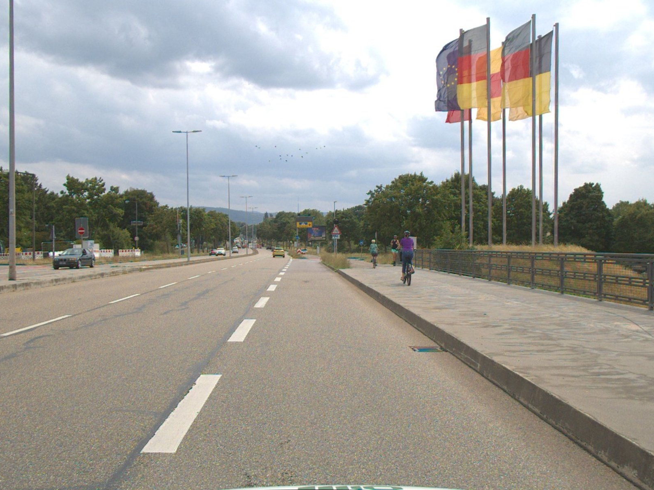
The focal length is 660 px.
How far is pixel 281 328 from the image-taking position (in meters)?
12.3

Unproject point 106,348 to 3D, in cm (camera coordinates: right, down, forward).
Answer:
(-319, 144, 953)

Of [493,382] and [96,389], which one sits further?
[493,382]

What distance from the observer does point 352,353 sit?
9.64 m

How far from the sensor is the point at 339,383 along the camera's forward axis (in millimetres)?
7480

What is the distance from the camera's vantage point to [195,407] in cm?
629

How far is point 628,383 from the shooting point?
6.47 m

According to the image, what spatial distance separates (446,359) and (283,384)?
9.40 feet

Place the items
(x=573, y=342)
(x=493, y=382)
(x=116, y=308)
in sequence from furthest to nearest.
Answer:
(x=116, y=308) → (x=573, y=342) → (x=493, y=382)

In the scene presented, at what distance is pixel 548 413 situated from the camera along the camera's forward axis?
6118mm

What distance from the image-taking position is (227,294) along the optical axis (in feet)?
64.4

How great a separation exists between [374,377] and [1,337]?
6.25 meters

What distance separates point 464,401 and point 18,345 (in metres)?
6.63

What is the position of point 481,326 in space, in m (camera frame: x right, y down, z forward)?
(2.52, 1.28, 10.86)

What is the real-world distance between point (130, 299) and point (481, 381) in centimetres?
1202

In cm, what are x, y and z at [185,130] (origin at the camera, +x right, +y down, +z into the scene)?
(-1152, -887, 5365)

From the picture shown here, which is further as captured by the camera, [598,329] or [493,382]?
[598,329]

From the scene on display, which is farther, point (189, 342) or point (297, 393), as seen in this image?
point (189, 342)

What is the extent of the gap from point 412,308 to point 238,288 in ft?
32.0

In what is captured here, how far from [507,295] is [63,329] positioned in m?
10.4

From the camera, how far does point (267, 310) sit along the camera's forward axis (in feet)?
50.7

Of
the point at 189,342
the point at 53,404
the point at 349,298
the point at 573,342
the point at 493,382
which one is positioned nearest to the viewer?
the point at 53,404

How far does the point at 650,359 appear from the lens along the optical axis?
25.6 ft
